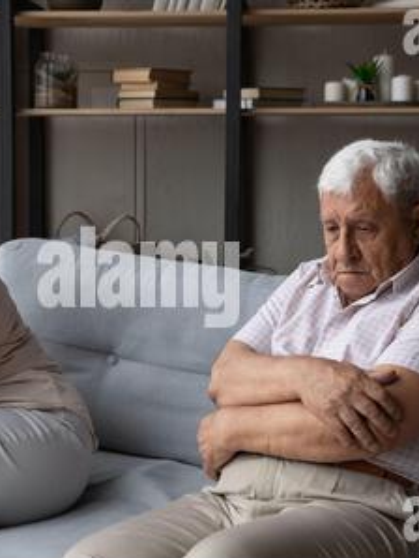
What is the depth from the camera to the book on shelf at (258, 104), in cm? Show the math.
Edge pixels: (211, 104), (301, 104)
Physical size parallel to the image plane ≈ 27.0 cm
Size in the image = 301 − 211 = 90 px
Focal length ≈ 1220 px
Depth = focal length × physical size / size in the image = 1220 × 27.0 / 90 = 366.0 cm
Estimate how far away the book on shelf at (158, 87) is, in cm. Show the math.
Edge pixels: (118, 86), (190, 88)
Physical size parallel to the image plane ≈ 22.0 cm
Size in the image = √((190 − 118)² + (88 − 86)²) = 72 px
Depth = focal length × physical size / size in the image = 1220 × 22.0 / 72 = 372.8 cm
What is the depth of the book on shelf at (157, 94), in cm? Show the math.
Edge pixels: (117, 93), (198, 95)
Physical size parallel to the image plane ≈ 24.9 cm
Size in the image = √((198 − 117)² + (95 − 93)²) = 81 px
Depth = focal length × physical size / size in the image = 1220 × 24.9 / 81 = 375.0 cm
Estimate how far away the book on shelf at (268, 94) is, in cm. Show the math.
Edge pixels: (240, 93), (304, 94)
Physical size parallel to the image plane ≈ 19.1 cm
Size in the image = √((304 − 240)² + (94 − 93)²) = 64 px
Depth = focal length × physical size / size in the image = 1220 × 19.1 / 64 = 364.1 cm
